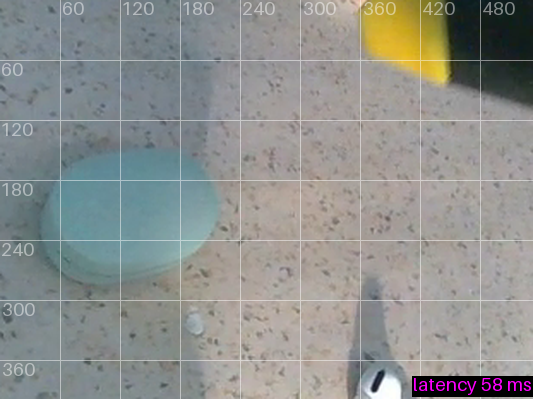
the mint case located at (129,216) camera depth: 21.7 centimeters.
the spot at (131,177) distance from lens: 22.3 centimeters.
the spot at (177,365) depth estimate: 23.0 centimeters.
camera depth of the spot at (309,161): 30.0 centimeters.
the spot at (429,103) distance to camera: 36.0 centimeters.
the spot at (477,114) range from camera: 37.6 centimeters.
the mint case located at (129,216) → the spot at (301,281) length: 8.2 centimeters.
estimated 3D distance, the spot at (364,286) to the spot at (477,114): 14.8 centimeters.
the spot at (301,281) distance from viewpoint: 26.9 centimeters.
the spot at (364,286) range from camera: 28.2 centimeters.
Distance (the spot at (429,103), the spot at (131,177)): 19.6 centimeters.
